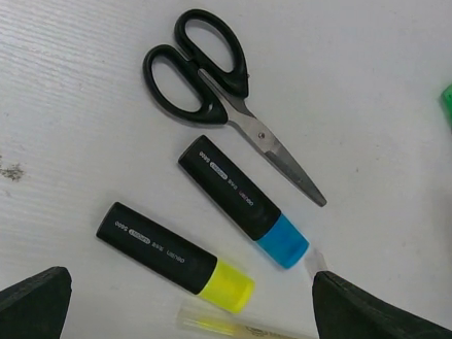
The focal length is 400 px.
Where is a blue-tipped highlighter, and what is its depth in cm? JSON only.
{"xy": [234, 193], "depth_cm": 25.3}
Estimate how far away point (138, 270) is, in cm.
25.1
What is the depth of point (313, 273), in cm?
29.6
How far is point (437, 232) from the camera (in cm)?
33.4
